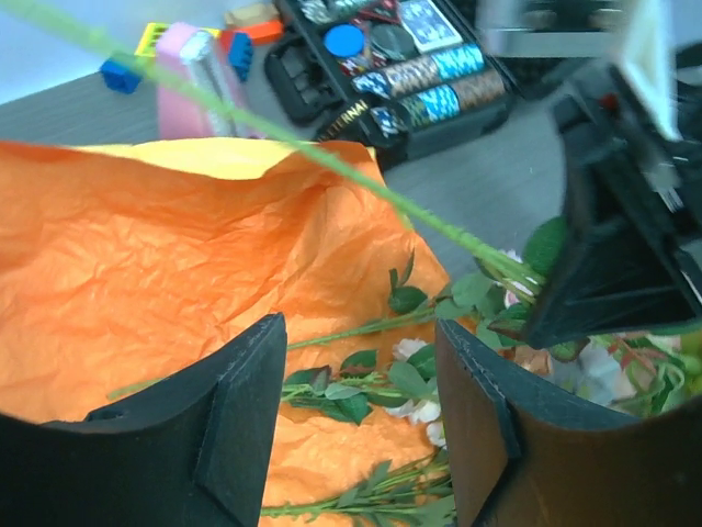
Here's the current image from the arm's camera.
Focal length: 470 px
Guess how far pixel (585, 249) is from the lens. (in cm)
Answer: Estimated at 18.9 centimeters.
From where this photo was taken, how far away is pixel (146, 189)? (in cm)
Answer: About 48.4 centimeters.
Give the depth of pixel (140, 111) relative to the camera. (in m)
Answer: 0.617 meters.
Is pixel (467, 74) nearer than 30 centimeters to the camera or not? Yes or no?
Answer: no
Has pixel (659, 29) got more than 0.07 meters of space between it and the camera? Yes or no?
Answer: yes
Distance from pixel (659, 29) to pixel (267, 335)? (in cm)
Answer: Best guess: 14.5 centimeters.
